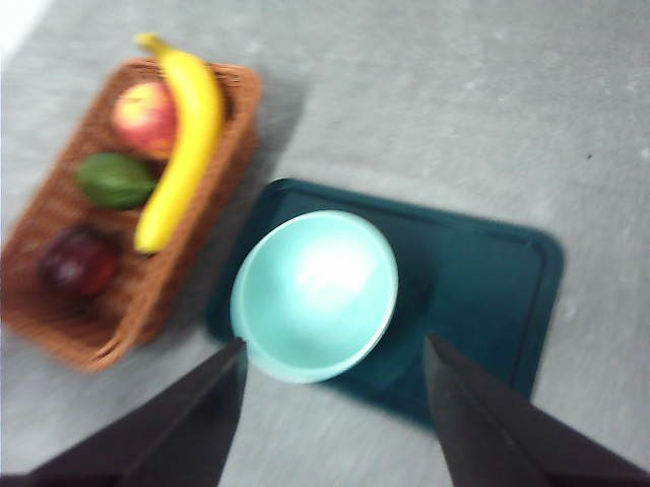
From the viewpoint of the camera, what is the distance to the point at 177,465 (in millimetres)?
82

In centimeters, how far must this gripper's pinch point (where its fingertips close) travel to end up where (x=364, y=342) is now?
19.3

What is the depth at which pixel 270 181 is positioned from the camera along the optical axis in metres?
0.449

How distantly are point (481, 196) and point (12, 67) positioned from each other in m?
0.707

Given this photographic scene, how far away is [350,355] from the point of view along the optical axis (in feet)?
0.996

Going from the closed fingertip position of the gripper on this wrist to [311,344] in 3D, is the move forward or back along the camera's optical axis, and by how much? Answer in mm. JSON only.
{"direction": "forward", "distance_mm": 228}

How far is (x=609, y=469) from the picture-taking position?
0.066 meters

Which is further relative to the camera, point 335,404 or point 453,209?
point 453,209

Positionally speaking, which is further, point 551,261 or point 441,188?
point 441,188

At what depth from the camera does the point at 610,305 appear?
318mm

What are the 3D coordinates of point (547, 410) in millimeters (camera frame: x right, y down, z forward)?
(142, 112, 305)

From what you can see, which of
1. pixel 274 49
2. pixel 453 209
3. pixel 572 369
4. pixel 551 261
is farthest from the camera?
pixel 274 49

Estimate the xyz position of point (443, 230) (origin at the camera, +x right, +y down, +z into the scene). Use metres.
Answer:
(0.090, -0.009, 0.373)

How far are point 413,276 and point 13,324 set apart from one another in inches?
13.41

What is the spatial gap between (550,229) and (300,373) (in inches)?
8.51

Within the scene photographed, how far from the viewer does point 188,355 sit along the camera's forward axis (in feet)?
1.317

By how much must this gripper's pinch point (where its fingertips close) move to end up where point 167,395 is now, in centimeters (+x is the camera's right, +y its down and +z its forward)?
(-3.4, 0.1, -3.3)

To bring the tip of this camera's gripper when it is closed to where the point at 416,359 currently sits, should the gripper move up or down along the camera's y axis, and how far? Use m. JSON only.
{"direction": "down", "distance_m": 0.058}

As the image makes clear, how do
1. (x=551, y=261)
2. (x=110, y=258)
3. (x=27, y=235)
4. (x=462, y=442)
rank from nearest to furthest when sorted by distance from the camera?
(x=462, y=442) < (x=551, y=261) < (x=110, y=258) < (x=27, y=235)

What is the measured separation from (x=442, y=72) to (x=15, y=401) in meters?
0.514

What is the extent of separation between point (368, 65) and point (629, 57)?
23.1cm

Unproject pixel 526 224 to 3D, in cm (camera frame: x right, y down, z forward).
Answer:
(15.0, -1.4, 35.7)

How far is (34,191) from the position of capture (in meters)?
0.549

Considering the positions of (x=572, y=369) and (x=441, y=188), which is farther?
(x=441, y=188)

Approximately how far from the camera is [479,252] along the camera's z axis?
356mm

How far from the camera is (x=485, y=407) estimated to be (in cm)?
8.4

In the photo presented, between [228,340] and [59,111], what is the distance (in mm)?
422
